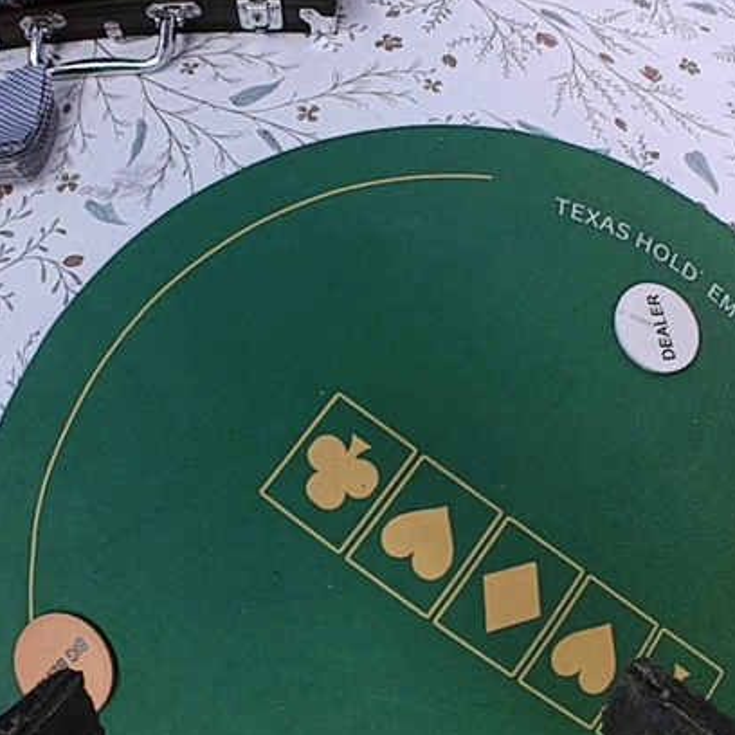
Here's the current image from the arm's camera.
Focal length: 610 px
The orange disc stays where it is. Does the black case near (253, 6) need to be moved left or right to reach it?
Left
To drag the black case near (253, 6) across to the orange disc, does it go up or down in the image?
Down
